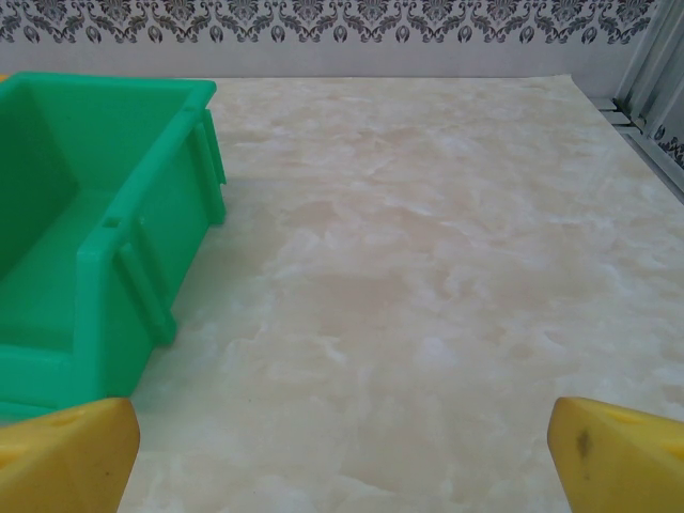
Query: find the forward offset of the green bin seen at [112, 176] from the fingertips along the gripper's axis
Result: Roughly 0.209 m ahead of the tips.
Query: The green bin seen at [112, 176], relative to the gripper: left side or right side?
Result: Left, no doubt.
